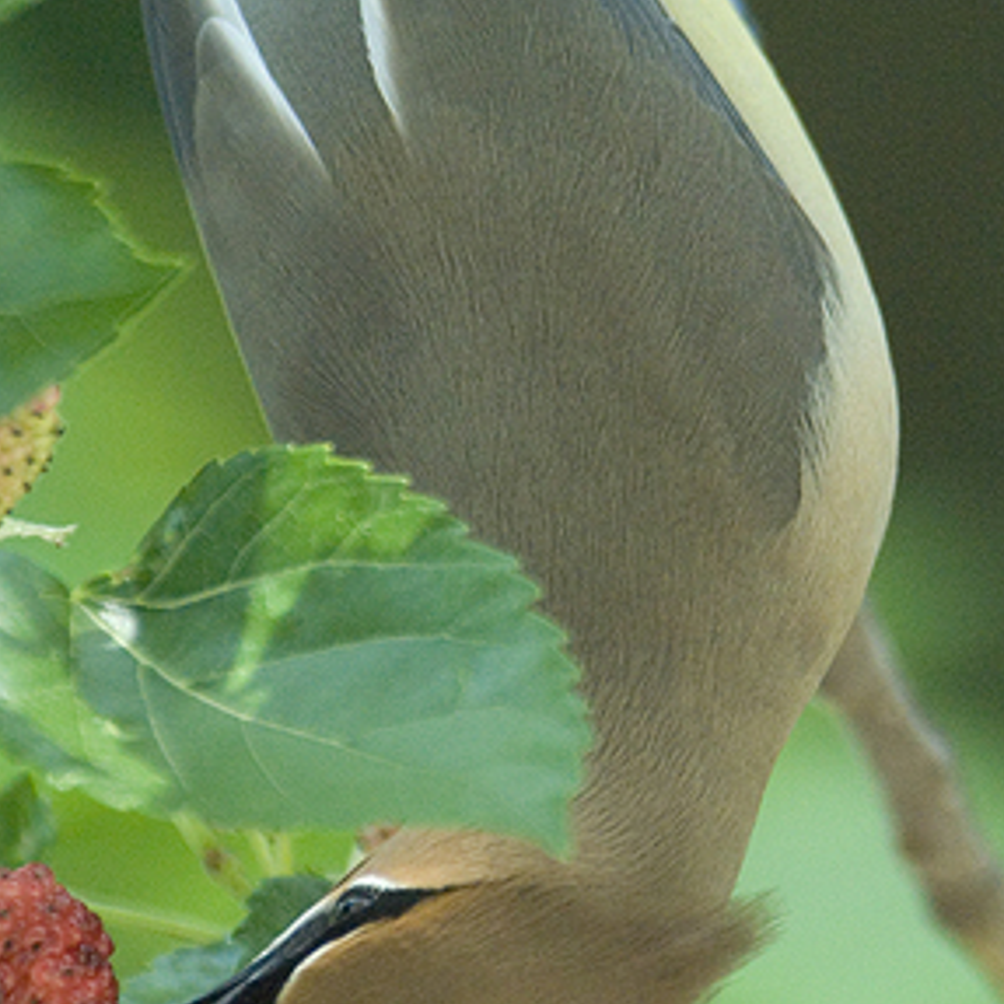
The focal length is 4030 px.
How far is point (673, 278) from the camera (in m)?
0.528
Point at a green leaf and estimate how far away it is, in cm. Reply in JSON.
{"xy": [334, 659], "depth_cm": 30.6}
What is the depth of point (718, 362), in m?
0.528
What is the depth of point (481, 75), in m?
0.535
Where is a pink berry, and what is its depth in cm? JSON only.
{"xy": [26, 974], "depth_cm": 36.3}
